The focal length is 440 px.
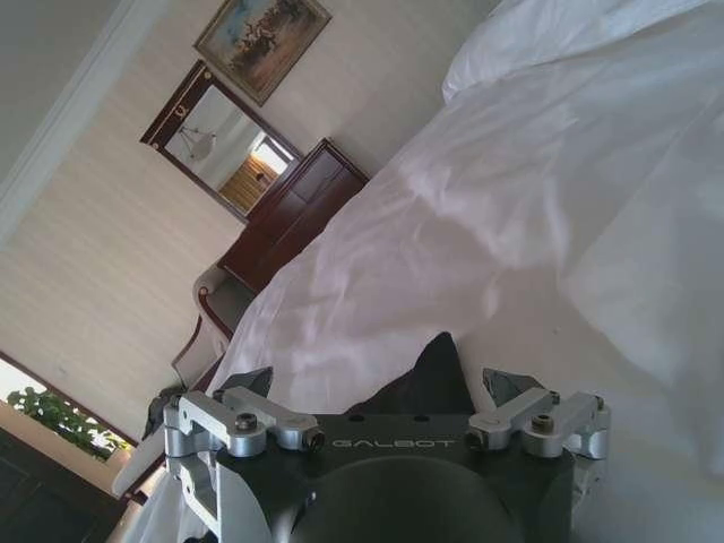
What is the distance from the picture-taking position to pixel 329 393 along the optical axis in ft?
1.458

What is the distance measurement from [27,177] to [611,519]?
422.1 centimetres

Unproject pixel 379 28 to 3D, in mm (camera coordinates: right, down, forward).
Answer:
(151, -1736, 3117)

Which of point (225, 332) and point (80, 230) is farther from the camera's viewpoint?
point (80, 230)

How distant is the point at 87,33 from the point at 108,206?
122.1 centimetres

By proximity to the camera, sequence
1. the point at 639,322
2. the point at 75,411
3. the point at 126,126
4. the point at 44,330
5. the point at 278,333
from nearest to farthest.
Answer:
the point at 639,322
the point at 278,333
the point at 126,126
the point at 44,330
the point at 75,411

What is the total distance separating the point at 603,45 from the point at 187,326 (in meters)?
3.800

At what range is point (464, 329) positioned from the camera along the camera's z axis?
337 millimetres

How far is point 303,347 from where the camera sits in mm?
608

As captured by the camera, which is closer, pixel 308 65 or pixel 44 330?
pixel 308 65

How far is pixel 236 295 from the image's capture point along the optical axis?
329.6cm

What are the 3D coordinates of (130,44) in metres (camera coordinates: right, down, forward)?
(-1.623, -1.641, 3.138)

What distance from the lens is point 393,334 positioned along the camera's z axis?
41.7cm

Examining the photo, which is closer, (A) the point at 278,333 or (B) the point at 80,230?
(A) the point at 278,333

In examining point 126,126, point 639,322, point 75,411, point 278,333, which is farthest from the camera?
point 75,411

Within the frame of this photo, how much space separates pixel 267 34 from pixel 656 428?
3517 mm

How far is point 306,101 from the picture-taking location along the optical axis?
3266 mm

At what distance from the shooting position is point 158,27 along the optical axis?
10.211ft

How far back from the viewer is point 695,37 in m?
0.351

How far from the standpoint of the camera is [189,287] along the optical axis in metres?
3.695

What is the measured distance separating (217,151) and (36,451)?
351.2cm

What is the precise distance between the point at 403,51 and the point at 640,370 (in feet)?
11.159

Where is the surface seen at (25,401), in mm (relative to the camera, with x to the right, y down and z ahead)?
(-3418, 1302, 4515)
